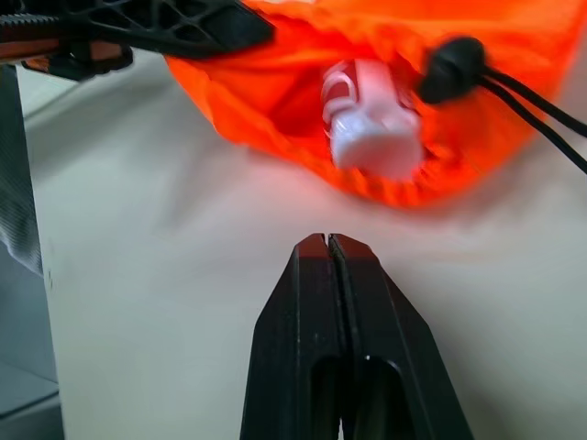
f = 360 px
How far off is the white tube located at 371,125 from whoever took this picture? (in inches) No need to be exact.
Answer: 4in
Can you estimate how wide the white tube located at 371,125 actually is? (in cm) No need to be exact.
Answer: 3cm
